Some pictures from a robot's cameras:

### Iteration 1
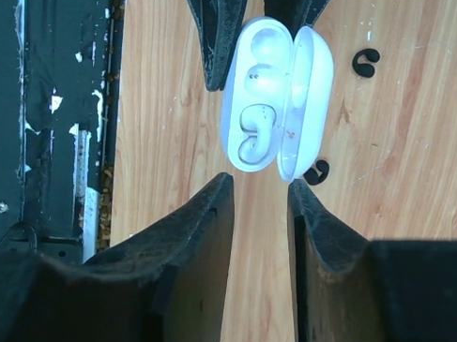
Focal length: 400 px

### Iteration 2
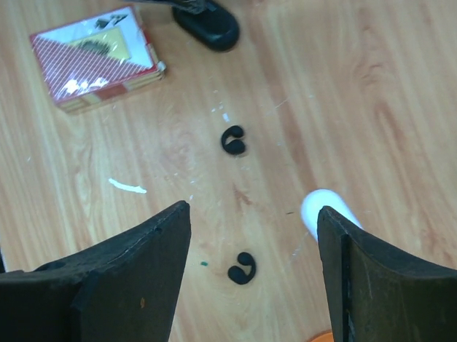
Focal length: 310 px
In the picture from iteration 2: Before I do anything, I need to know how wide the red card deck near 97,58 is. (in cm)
The estimated width of the red card deck near 97,58 is 9.0 cm.

